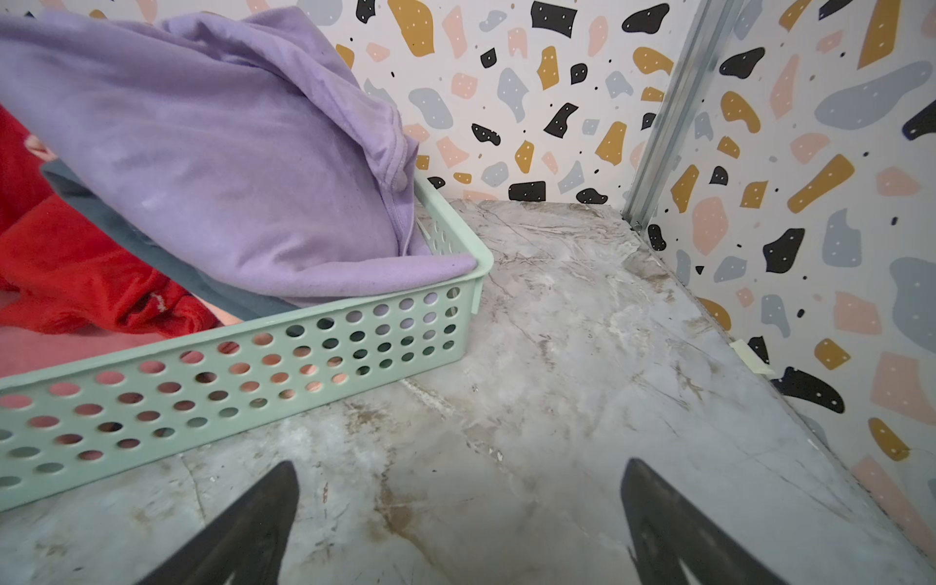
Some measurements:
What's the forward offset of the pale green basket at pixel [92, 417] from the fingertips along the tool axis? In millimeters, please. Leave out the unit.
51
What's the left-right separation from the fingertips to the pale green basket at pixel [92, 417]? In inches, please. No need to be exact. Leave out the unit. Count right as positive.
-7
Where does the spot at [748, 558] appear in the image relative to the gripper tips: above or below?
below
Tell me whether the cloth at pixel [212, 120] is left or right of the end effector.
left
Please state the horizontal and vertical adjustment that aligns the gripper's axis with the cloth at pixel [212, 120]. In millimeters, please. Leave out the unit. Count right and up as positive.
-123, 84
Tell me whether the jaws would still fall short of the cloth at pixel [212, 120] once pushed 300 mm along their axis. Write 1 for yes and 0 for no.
0
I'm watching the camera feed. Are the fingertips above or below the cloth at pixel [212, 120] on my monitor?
below
